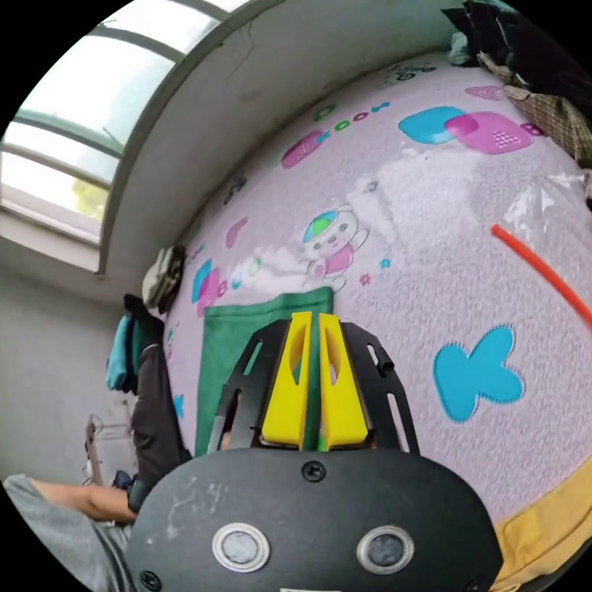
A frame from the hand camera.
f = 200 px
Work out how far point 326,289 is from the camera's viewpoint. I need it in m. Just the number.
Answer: 0.287
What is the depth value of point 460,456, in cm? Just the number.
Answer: 11.8
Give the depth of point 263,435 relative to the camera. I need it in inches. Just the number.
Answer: 2.2
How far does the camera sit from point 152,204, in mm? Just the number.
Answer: 843
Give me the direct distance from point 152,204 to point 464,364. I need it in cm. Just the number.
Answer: 125.9
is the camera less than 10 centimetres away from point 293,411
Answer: yes
